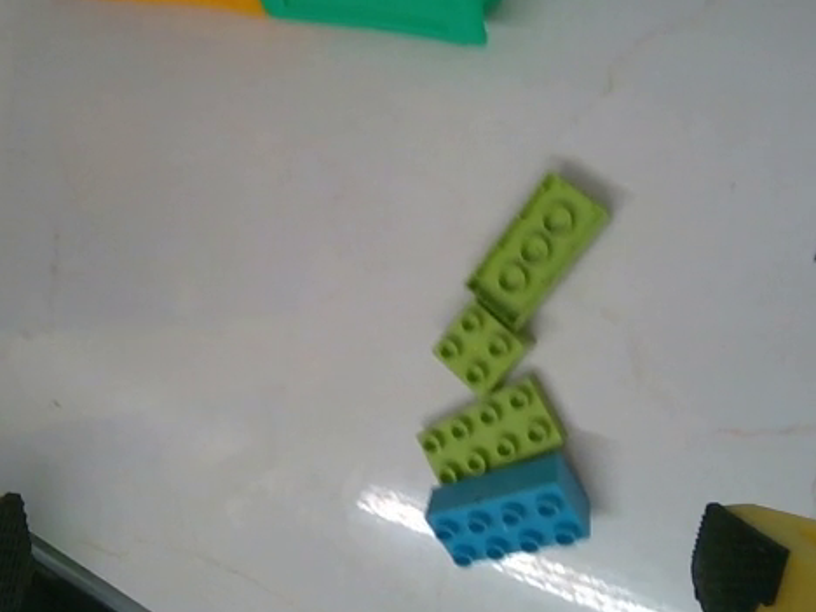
### distance gripper fingertips→the small lime brick located at (513,426)?
1. 22.5 centimeters 2. 15.2 centimeters
1

### distance gripper fingertips→the blue lego located at (523,506)?
1. 21.0 centimeters 2. 32.7 centimeters
1

